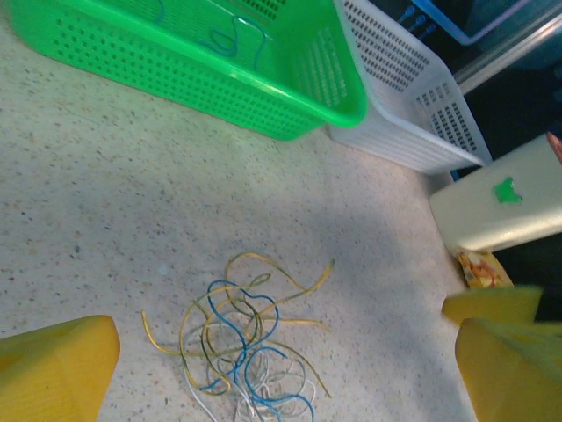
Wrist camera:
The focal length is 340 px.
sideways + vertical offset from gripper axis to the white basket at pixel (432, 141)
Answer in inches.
You'd move 7.9in to the right and 2.2in down.
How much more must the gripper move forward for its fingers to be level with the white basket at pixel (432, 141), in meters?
About 0.398m.
